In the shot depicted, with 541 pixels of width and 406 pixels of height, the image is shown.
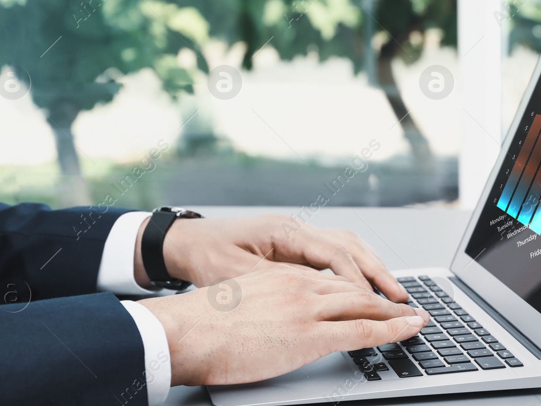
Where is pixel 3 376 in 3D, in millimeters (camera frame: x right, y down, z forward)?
(-230, 150, 639)

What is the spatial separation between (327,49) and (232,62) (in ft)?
1.46

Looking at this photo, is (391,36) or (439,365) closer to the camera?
(439,365)

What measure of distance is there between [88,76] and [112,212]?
250 cm

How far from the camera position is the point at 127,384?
2.16 feet

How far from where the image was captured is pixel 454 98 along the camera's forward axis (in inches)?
124

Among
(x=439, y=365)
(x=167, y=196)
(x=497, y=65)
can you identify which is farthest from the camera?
(x=167, y=196)

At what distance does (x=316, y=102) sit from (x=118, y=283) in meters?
2.36

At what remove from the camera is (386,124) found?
328 cm

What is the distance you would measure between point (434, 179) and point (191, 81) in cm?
124

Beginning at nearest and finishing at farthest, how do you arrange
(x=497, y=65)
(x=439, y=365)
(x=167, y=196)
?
(x=439, y=365) < (x=497, y=65) < (x=167, y=196)

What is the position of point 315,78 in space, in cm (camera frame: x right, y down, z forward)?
(21, -57, 325)

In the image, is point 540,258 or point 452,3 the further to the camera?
point 452,3

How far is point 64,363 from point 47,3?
119 inches

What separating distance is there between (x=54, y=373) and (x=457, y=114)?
278cm

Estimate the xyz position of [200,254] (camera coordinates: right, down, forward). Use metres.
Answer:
(-0.10, 0.07, 1.01)

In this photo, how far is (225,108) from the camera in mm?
3360

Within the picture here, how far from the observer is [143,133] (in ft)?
11.2

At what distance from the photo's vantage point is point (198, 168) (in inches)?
135

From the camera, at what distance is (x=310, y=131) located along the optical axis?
10.8 ft

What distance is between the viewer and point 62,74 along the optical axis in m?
3.42

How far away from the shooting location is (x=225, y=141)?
3387 mm

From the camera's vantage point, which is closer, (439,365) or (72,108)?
(439,365)
